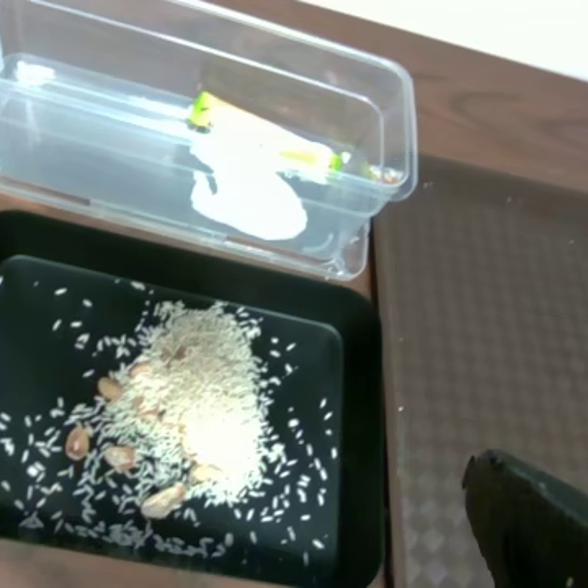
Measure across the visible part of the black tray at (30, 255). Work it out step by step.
Actual size ≈ 18.9 cm
Edge pixels: (113, 556), (184, 252)
Size in the image = sqrt((184 - 113)^2 + (556 - 252)^2) = 312 px
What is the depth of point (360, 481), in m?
0.33
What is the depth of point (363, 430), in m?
0.35
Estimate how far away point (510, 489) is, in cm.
7.8
